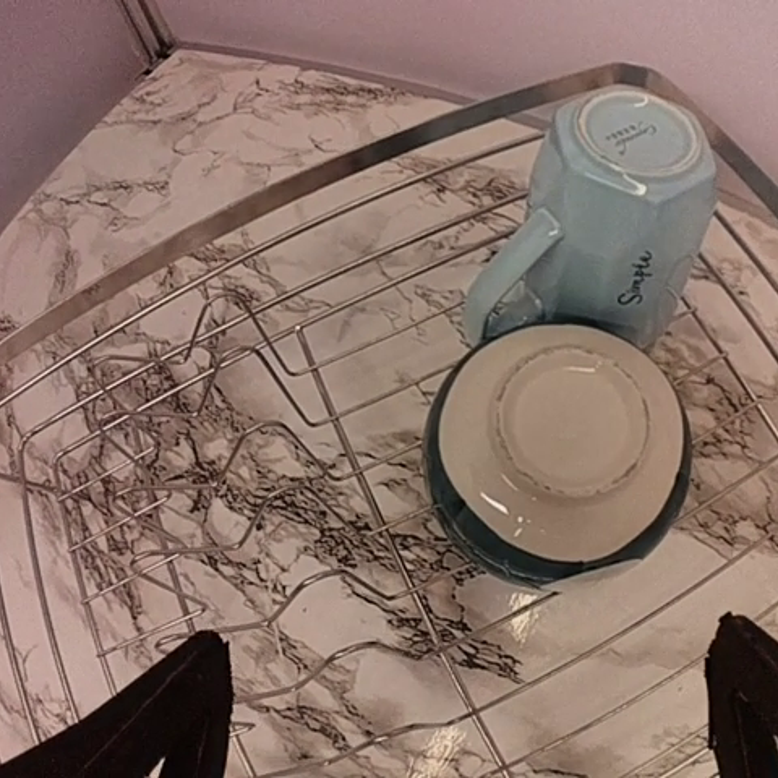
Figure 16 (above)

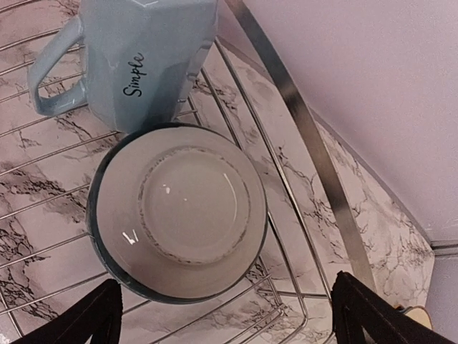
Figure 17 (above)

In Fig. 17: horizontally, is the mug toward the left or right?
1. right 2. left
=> 2. left
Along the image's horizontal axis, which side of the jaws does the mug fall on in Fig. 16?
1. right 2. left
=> 1. right
